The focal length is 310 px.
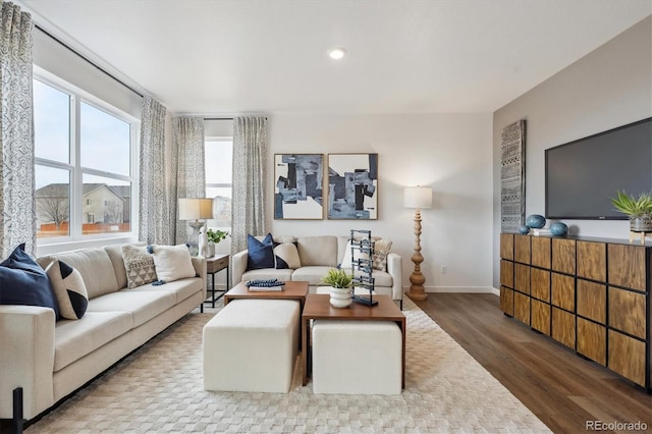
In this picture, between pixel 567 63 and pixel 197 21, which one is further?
pixel 567 63

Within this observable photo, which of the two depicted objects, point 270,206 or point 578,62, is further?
point 270,206

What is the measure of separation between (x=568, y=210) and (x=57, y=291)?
173 inches

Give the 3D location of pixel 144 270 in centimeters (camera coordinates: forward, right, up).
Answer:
(313, -184, -54)

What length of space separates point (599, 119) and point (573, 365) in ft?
7.08

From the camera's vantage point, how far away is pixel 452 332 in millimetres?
3068

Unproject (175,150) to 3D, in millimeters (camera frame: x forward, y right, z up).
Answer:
(4672, -2263, 1005)

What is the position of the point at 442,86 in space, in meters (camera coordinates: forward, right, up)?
(3.70, 1.39, 1.56)

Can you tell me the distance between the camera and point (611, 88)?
2709 millimetres

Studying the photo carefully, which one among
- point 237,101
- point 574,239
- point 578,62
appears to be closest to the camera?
point 574,239

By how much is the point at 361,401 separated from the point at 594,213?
2.66 metres

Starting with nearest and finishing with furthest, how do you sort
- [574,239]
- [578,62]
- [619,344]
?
[619,344] < [574,239] < [578,62]

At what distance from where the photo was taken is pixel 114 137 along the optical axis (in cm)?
379

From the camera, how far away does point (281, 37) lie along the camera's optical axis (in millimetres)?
2684

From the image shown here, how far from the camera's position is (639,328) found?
2.03 metres

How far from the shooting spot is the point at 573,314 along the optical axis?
8.38 feet

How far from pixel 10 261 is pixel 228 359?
1.49 meters

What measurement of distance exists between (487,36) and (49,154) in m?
4.03

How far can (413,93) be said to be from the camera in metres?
3.90

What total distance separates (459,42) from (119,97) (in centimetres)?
372

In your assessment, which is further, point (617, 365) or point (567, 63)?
point (567, 63)

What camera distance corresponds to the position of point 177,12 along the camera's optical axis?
7.80 ft

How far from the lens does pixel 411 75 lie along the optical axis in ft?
11.2
